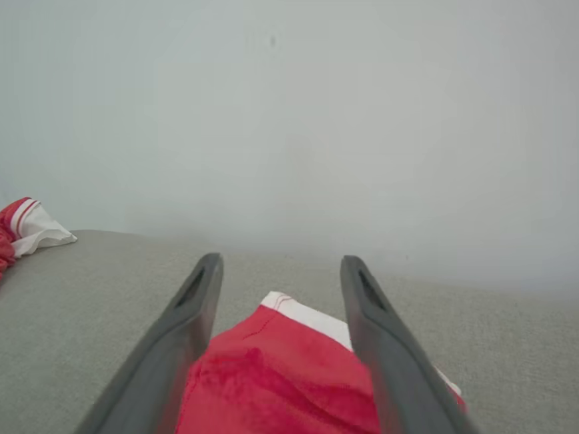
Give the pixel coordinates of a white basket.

not in view

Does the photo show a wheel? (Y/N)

N

